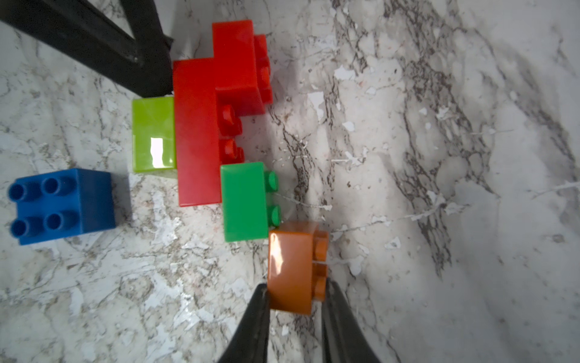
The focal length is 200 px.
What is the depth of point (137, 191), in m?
0.120
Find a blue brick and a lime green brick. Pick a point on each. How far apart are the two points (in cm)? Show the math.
Blue brick: pixel (63, 201), depth: about 10.0 cm
Lime green brick: pixel (154, 119), depth: about 9.1 cm
Offset across the image: about 6.2 cm
Depth offset = 10.0 - 9.1 = 0.9 cm
Straight-line distance = sqrt(offset across the image^2 + depth offset^2) = sqrt(6.2^2 + 0.9^2) = 6.3 cm
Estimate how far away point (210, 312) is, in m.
0.115
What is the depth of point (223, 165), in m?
0.087
